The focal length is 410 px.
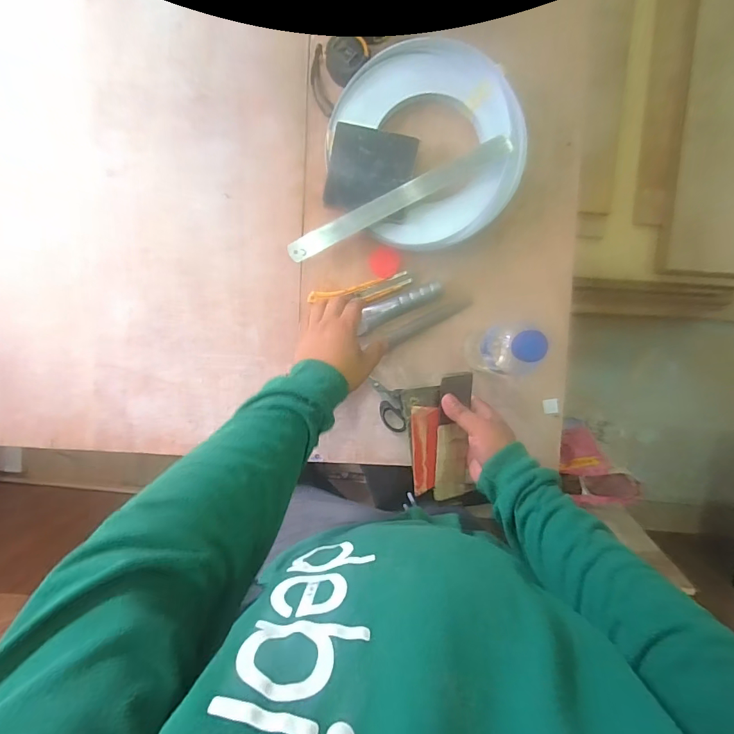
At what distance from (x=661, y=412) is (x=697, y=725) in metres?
1.029

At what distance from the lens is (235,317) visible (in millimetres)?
591

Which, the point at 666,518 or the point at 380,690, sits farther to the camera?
the point at 666,518

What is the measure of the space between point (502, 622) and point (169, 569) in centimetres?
20.9

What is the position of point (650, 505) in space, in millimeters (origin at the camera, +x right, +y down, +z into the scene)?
(820, 399, 1197)

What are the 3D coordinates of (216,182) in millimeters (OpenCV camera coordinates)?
(-212, -260, 582)

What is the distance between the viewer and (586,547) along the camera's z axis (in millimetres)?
370

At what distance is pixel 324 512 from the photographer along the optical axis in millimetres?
547

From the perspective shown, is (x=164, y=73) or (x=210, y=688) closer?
(x=210, y=688)

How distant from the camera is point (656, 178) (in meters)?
0.860

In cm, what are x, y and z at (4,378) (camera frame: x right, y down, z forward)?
(-51.7, 1.7, 58.7)

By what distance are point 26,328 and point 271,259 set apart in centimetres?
35.8

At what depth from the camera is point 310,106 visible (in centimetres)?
57.4

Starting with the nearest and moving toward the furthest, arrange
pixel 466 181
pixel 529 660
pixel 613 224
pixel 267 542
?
pixel 529 660 < pixel 267 542 < pixel 466 181 < pixel 613 224

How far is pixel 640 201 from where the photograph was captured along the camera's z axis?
2.849 feet

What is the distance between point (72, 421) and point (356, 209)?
1.642 feet

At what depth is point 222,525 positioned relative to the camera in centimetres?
30.5

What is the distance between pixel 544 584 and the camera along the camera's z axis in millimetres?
394

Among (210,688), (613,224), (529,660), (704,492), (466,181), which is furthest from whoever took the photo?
(704,492)

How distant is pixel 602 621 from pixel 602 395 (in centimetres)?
92.3

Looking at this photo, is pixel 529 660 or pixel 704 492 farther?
pixel 704 492

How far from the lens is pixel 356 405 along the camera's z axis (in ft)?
1.987

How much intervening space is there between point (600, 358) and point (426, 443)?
0.821 metres
